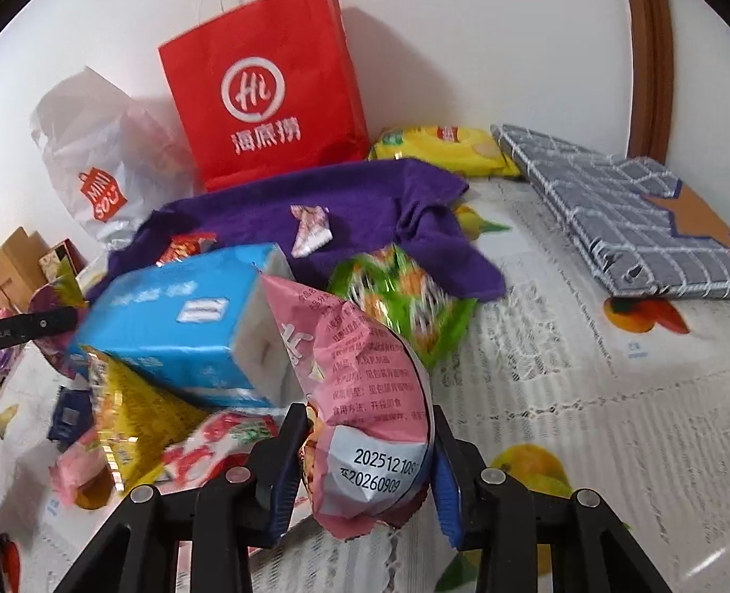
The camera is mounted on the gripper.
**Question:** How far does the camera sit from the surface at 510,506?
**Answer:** 2.3 in.

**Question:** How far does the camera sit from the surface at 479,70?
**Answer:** 14.6 in.

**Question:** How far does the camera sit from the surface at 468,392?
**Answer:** 6.1 in.

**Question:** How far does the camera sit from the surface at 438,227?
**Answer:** 8.7 in.

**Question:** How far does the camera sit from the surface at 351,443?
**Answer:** 3.2 in.

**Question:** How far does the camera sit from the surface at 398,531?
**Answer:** 4.2 in.

